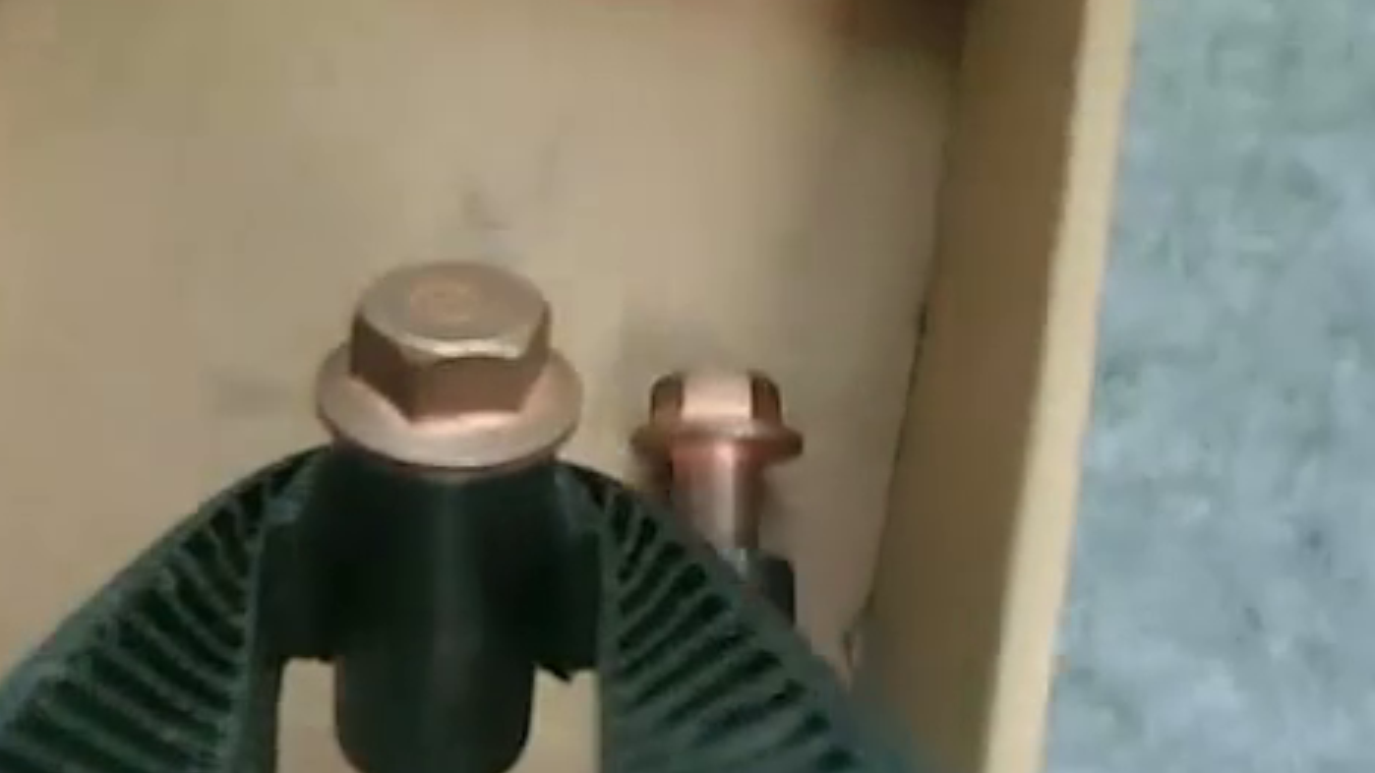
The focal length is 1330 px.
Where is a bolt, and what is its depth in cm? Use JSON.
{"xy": [452, 379], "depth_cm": 9.7}
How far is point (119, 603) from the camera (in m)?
0.096
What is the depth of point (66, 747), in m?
0.085
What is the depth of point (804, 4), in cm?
20.2
